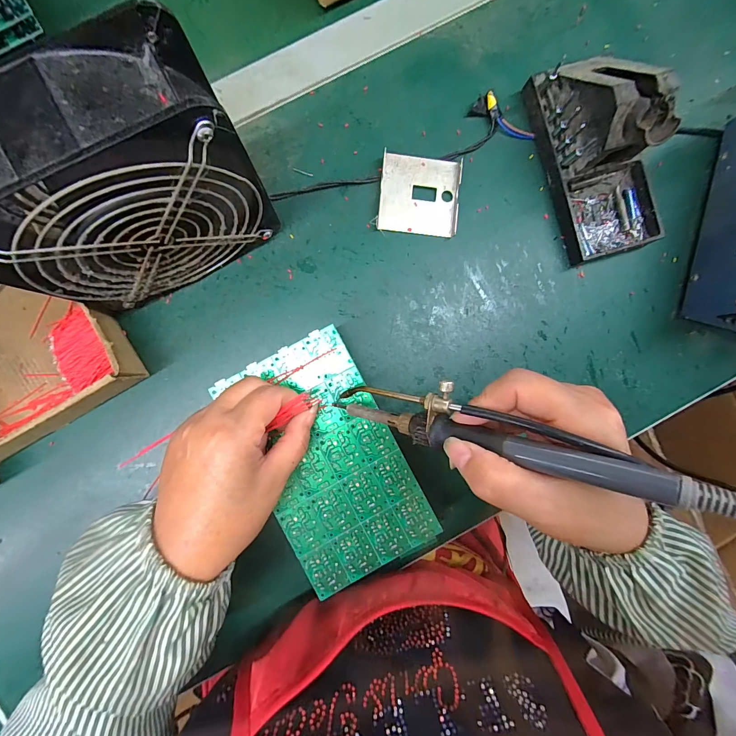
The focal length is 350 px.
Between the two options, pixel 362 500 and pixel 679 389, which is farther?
pixel 679 389

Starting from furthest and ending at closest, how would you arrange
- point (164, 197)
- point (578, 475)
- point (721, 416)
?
point (721, 416), point (164, 197), point (578, 475)

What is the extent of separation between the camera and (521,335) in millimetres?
310

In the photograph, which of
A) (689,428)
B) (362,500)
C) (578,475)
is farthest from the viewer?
(689,428)

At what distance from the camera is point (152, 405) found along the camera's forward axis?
0.29 m

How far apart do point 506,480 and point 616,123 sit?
0.895 feet

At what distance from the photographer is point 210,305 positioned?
0.965 feet

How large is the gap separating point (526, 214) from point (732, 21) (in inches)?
10.96

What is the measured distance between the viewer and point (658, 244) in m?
0.32

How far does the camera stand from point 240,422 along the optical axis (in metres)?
0.19

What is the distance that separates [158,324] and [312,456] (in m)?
0.17

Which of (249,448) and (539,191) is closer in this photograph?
(249,448)

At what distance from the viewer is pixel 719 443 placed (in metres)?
0.74

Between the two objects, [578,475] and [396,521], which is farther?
[396,521]

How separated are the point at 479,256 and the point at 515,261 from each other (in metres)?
0.03

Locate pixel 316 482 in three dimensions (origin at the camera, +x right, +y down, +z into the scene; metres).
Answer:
(-0.038, 0.085, 0.258)

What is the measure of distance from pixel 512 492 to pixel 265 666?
0.20m

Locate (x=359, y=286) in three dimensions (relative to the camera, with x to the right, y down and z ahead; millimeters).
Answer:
(-7, -71, 302)

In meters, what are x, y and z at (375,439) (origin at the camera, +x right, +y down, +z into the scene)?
(0.005, 0.054, 0.260)

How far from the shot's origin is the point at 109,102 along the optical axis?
150mm

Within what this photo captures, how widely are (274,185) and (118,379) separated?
0.657 feet

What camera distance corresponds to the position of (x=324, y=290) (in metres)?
0.30

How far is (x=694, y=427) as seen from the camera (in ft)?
2.56
